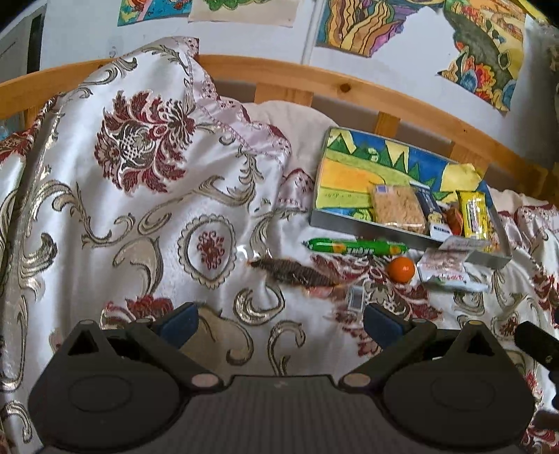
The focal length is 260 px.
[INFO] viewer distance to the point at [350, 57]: 44.7 centimeters
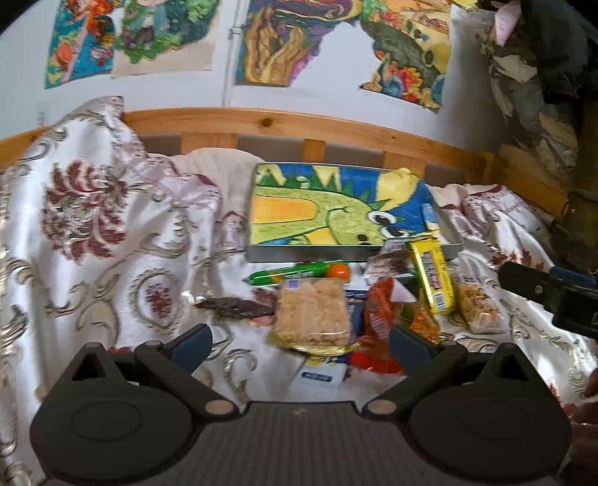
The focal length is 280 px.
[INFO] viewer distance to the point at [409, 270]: 36.1 centimeters
